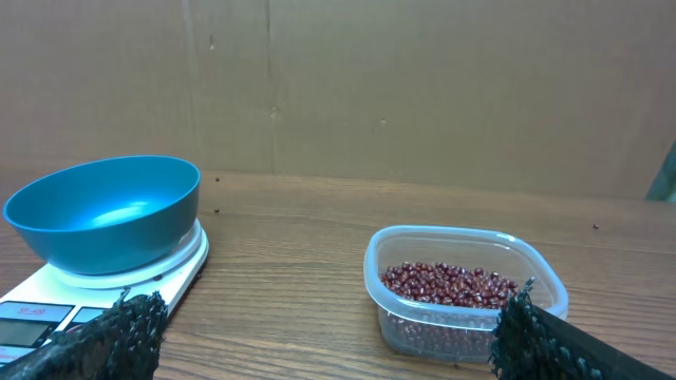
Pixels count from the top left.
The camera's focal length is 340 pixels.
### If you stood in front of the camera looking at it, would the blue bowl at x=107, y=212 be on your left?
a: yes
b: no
b

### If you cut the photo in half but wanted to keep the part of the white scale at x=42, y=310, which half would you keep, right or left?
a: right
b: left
b

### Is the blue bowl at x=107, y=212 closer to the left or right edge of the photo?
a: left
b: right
a

